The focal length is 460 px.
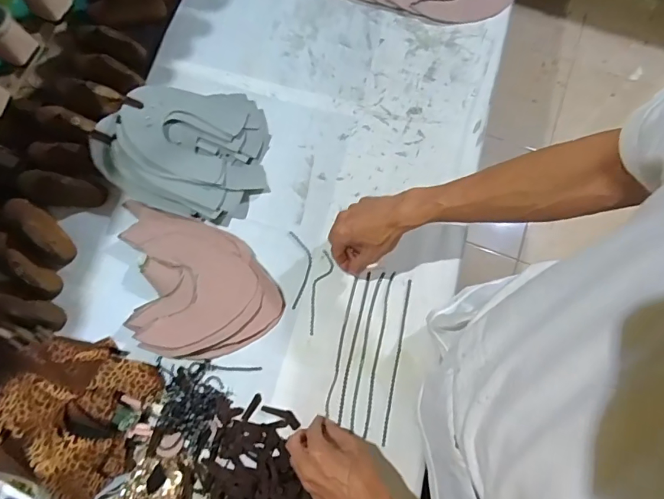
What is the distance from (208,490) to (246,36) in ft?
2.349

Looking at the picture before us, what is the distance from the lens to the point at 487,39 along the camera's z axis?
31.54 inches

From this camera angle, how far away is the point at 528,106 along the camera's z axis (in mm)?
1660

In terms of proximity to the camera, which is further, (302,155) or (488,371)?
(302,155)

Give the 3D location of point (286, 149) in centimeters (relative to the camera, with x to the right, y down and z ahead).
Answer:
(-7.4, -16.4, 74.8)

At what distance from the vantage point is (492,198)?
492mm

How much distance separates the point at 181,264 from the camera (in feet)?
2.204

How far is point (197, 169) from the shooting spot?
0.685 metres

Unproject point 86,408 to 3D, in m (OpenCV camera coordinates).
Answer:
(-0.308, 0.199, 0.572)

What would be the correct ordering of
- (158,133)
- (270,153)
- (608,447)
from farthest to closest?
(270,153) > (158,133) > (608,447)

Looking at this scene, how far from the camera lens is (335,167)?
73.7 cm

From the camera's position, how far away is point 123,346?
66.2 centimetres

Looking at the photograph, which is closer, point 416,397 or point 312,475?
point 312,475

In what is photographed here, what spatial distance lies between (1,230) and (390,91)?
0.662 metres

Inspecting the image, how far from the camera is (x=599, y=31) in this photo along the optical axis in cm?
173.4

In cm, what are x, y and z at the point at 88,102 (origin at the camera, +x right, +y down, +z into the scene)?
(-39.6, -23.9, 74.1)

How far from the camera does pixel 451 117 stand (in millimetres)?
762

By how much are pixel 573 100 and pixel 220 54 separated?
55.95 inches

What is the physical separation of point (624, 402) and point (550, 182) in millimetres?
271

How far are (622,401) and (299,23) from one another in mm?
785

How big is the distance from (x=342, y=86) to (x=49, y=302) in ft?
1.873

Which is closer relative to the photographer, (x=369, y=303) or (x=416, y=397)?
(x=416, y=397)

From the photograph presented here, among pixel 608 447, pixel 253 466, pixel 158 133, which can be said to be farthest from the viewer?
pixel 158 133
